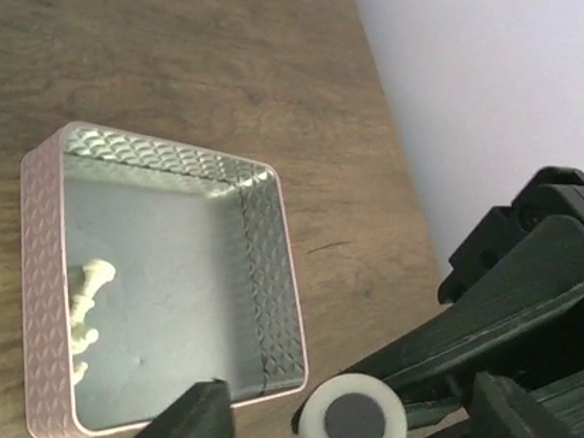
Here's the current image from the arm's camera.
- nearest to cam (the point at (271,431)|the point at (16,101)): the point at (16,101)
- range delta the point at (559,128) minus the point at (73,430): 34.4 cm
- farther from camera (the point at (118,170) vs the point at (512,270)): the point at (118,170)
